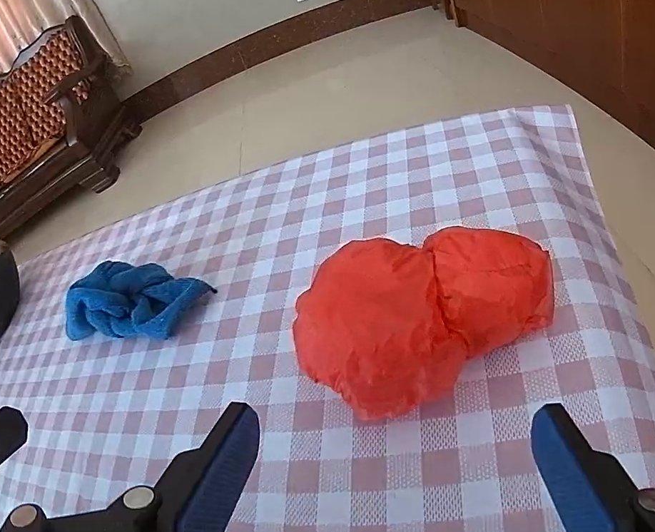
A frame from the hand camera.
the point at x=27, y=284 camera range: 44.1 cm
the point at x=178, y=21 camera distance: 205.4 cm
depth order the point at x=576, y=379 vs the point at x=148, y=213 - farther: the point at x=148, y=213
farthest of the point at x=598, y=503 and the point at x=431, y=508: the point at x=431, y=508
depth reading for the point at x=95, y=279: 26.2 cm
